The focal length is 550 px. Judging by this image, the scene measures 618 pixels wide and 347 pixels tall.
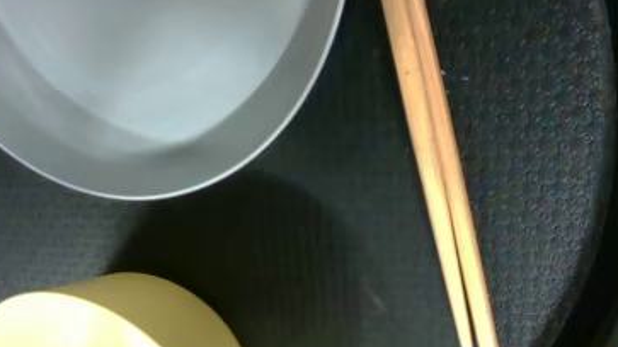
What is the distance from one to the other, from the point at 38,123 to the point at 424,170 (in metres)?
0.157

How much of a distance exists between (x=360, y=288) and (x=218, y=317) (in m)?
0.066

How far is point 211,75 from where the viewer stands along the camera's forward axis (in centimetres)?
20.6

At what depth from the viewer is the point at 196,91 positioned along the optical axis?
21.0 centimetres

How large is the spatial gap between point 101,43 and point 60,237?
9.4 centimetres

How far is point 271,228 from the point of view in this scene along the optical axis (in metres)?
0.214

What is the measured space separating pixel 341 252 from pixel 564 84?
96 mm

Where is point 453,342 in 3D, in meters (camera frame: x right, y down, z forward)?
(0.053, 0.062, 0.195)

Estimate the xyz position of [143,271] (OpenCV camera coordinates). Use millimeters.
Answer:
(-71, 43, 245)

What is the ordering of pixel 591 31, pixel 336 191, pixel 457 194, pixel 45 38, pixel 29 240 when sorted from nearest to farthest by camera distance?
pixel 591 31 < pixel 457 194 < pixel 336 191 < pixel 45 38 < pixel 29 240

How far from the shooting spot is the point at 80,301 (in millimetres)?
201

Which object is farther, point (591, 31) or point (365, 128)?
point (365, 128)

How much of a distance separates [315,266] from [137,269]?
0.281 feet

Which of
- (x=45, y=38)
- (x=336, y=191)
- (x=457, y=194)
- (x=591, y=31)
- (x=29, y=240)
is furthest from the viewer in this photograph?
(x=29, y=240)

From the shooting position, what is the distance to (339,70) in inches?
7.38

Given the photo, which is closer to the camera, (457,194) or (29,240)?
(457,194)

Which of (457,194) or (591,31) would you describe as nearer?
(591,31)

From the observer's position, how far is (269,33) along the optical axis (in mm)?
193

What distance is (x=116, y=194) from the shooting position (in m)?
0.211

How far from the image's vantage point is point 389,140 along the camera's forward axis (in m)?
0.187

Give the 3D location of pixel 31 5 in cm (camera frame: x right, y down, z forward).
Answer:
(-10.7, -6.5, 22.8)

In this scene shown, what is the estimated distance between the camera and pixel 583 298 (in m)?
0.171

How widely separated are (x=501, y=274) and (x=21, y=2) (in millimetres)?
210
